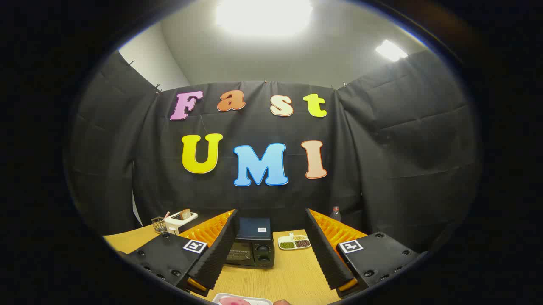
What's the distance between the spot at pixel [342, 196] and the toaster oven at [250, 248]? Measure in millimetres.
763 mm

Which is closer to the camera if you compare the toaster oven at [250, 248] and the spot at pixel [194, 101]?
The toaster oven at [250, 248]

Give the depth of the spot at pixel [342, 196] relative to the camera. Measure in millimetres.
867 mm

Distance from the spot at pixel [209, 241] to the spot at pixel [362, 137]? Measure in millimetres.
1052 mm

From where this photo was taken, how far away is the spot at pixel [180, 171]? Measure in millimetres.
800 mm

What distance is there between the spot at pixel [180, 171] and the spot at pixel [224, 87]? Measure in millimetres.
920 mm

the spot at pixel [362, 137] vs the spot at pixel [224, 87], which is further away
The spot at pixel [224, 87]

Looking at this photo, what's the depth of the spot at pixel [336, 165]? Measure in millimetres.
968 mm

